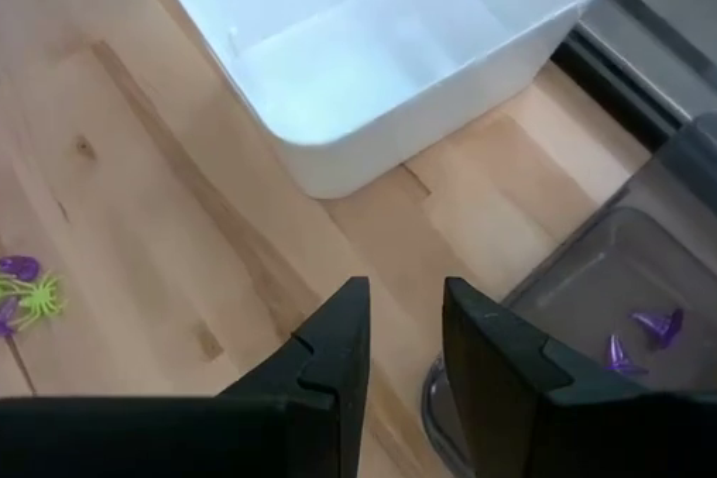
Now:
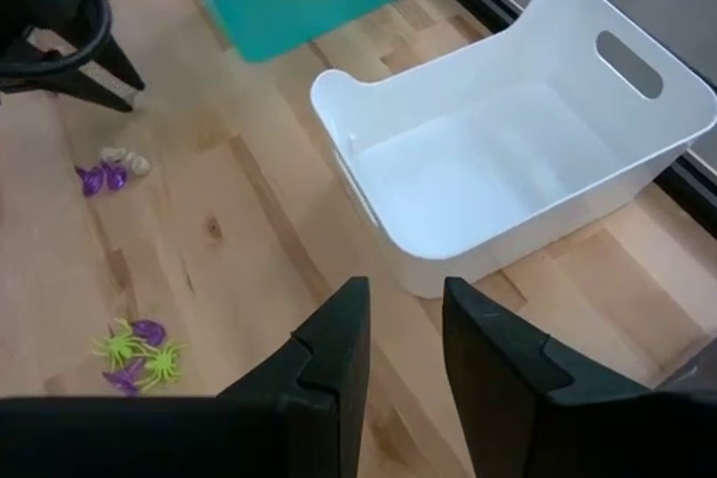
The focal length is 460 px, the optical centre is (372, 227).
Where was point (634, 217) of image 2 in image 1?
[534, 100]
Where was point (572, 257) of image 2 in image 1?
[474, 144]
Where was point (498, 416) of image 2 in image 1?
on the gripper
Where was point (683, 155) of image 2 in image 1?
[578, 29]
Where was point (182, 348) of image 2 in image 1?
[61, 280]
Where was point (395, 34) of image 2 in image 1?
out of view
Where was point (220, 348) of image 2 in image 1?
[106, 275]
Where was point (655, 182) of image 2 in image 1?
[553, 60]
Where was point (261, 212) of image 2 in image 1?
[138, 124]
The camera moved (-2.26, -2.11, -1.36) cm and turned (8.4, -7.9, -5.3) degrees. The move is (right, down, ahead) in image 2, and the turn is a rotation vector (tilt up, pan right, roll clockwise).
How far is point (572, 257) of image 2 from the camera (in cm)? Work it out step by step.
In image 1: (474, 144)
Lens distortion: small
With the camera's turn undone = (474, 144) rotated by (-8.4, 7.9, 5.3) degrees = (546, 223)
Parallax in y = 223 − 257 = -34 px
Pixels from centre = 223 − 227 = -4 px
Depth = (focal length × move down − pixels from centre × move ahead) ÷ parallax = (460 × (-2.11) − (-4) × (-1.36)) ÷ (-34) = (-970.6 − 5.44) ÷ (-34) = -976.04 ÷ (-34) = 28.7 cm
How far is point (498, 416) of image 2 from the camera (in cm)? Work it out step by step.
In image 1: it moves with the camera, so can't triangulate
Estimated depth ≈ 7.3 cm
